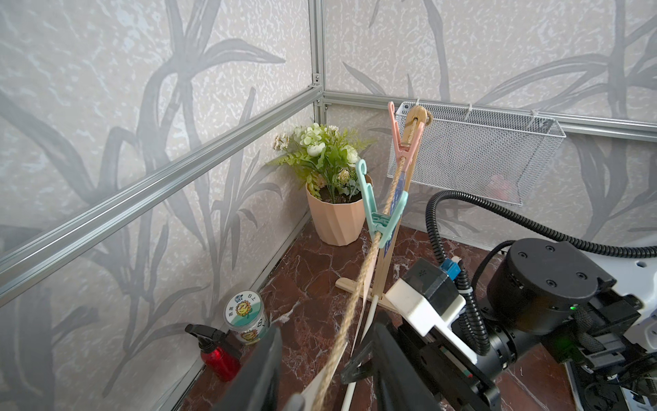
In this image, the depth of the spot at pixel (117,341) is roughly 0.37 m.
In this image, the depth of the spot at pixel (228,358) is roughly 0.45 m.
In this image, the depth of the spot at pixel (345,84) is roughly 0.71 m.
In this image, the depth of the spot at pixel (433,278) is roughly 0.17 m.
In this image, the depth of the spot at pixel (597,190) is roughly 0.59 m.
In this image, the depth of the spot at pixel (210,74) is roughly 0.41 m.
